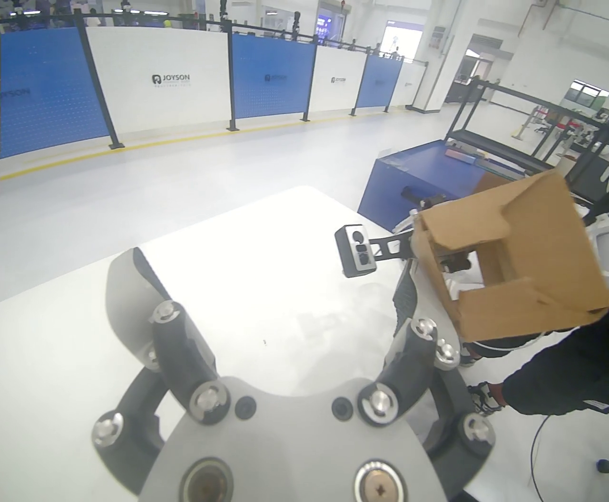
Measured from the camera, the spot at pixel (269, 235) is 637 millimetres away.
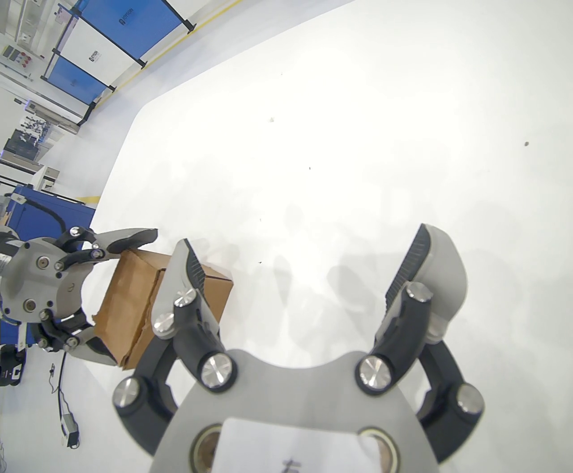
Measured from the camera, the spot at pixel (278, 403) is 52 millimetres away.
